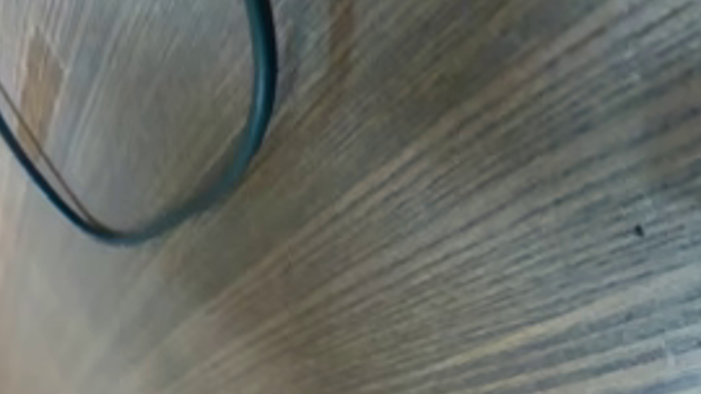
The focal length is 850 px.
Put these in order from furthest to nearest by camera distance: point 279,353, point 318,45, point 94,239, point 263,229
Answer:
point 94,239 > point 279,353 > point 263,229 > point 318,45

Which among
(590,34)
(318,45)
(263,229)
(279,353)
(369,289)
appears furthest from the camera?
(279,353)

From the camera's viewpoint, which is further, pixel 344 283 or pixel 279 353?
pixel 279 353

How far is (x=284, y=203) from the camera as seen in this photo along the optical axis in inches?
6.90

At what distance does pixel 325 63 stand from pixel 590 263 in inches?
2.22

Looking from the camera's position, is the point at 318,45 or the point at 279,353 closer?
the point at 318,45

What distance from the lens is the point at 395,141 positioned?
13.7 centimetres

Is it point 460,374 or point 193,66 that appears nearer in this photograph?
point 460,374

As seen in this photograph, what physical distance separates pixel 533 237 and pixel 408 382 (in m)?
0.058

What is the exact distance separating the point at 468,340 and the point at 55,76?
15.5 cm

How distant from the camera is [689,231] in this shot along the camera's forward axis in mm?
99

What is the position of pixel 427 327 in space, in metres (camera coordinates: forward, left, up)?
(0.154, -0.014, -0.024)

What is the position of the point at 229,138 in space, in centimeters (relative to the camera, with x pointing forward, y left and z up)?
(18.1, 2.5, 1.2)

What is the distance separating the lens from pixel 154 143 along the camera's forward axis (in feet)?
0.696

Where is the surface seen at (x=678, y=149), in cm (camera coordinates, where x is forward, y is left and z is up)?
(9.5, -3.9, 0.6)

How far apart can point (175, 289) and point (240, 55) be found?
4.08 inches

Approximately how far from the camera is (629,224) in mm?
106

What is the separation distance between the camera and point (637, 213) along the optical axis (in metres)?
0.104

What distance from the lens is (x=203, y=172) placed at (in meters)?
0.199

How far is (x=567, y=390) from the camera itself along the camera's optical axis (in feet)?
0.428

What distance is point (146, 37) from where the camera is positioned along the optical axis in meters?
0.191

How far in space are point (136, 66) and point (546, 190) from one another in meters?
0.119

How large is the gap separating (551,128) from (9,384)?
536 millimetres
